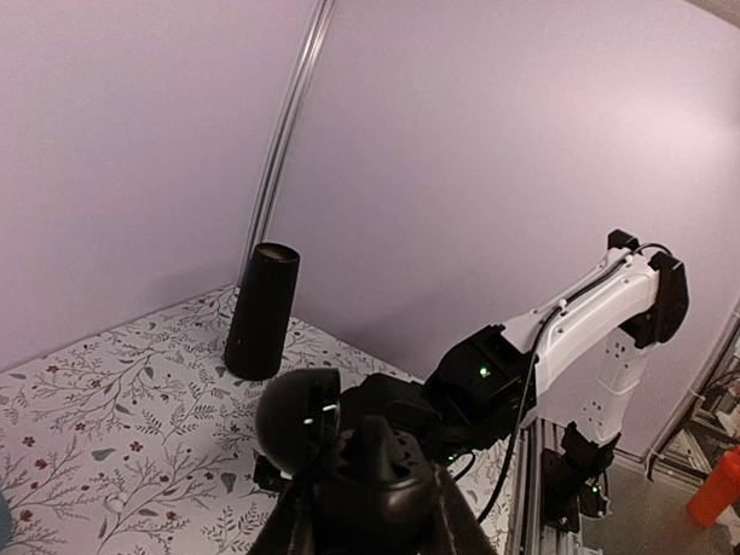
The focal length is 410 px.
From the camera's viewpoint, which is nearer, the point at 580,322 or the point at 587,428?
the point at 580,322

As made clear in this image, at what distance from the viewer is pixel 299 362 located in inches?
28.81

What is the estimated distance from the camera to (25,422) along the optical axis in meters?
0.370

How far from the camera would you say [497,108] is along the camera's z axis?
27.58 inches

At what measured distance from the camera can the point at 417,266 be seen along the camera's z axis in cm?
82.0

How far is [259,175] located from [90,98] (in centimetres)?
46.5

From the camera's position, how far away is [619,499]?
1.918ft

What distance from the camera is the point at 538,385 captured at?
32.7 centimetres

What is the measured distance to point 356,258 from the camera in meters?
0.865

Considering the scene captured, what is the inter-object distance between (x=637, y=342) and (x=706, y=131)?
49.2cm

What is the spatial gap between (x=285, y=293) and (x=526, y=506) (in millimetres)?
496

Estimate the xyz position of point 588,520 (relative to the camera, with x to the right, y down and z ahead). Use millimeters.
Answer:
(353, 393, 523)

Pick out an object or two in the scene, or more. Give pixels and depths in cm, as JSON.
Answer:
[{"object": "black charging case", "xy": [368, 483], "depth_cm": 7.4}]

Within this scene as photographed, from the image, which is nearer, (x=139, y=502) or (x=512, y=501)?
(x=139, y=502)

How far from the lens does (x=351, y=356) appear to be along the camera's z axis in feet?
2.664

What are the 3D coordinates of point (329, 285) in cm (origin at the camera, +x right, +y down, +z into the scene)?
(-8.9, 1.9, 90.1)

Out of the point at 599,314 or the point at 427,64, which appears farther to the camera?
the point at 427,64

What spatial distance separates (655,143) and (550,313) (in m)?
0.524
